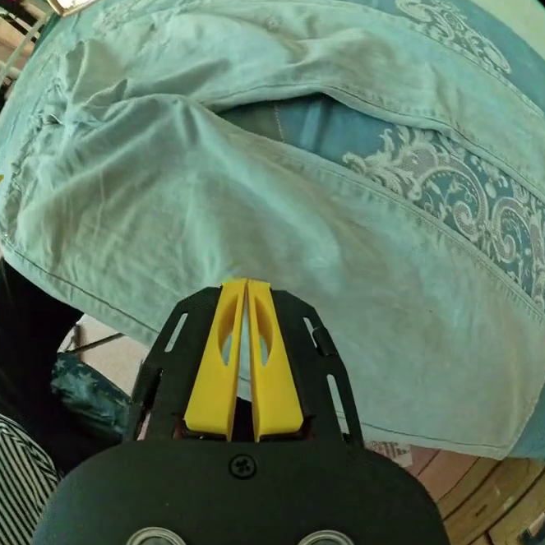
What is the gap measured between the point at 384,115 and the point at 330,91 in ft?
0.263

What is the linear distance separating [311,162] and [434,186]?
17.4cm

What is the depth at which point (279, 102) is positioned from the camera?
286 mm

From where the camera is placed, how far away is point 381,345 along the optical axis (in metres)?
0.250

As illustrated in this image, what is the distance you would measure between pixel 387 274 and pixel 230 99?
0.325 metres

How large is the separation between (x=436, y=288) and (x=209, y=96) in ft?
1.383

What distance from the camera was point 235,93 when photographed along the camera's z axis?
0.282 m

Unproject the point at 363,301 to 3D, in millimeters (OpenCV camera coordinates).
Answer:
(106, 32, 255)

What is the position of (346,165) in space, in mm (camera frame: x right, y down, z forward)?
(98, -139, 276)

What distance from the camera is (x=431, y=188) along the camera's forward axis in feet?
0.867

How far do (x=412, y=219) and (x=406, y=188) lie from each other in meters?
0.041

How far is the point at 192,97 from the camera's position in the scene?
0.942 ft

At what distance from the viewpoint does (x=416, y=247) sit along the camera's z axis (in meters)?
0.267

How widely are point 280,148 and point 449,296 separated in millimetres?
294

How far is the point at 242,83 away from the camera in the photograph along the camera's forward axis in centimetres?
28.1

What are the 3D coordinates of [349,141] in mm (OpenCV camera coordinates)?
(107, -176, 276)

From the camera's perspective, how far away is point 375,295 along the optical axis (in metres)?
0.259

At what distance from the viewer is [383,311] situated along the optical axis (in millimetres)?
258
